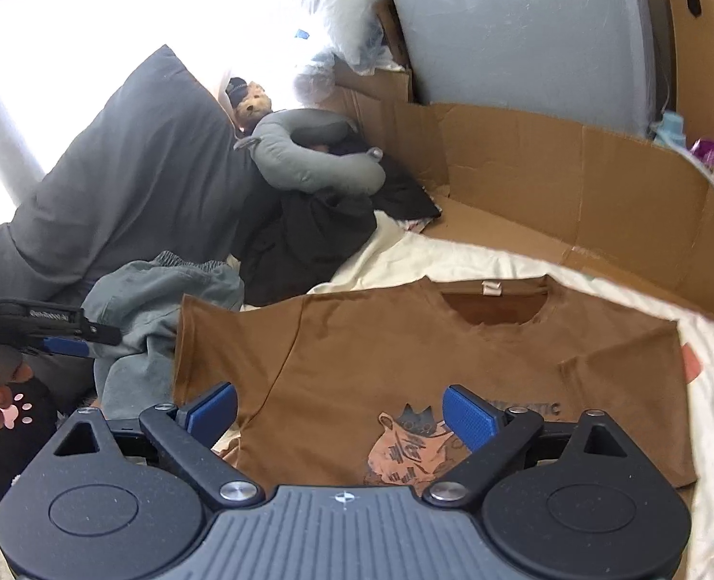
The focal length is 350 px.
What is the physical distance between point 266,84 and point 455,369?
75.0 centimetres

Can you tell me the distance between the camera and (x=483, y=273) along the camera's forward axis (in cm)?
52.1

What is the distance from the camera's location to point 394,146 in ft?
2.483

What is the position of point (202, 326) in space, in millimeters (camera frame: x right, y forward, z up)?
(-230, 497, -53)

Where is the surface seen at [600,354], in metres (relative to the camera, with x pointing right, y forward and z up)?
(0.305, 0.365, -0.077)

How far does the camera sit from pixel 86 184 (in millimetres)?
526

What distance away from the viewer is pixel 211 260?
0.690 m

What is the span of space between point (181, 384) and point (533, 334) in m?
0.485

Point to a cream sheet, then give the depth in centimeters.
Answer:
(447, 261), 56.7 centimeters

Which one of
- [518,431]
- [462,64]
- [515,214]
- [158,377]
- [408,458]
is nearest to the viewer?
[518,431]

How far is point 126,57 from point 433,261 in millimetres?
782

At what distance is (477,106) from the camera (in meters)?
0.548

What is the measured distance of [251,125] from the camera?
0.706 m

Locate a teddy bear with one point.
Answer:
(252, 104)

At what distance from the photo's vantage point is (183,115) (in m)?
0.588

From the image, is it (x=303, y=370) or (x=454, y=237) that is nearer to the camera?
(x=303, y=370)

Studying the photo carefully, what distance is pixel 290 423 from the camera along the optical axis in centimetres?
42.2

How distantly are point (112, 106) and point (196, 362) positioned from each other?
552 millimetres

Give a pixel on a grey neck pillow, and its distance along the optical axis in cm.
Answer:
(311,160), 61.9 cm

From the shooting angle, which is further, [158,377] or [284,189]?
[284,189]
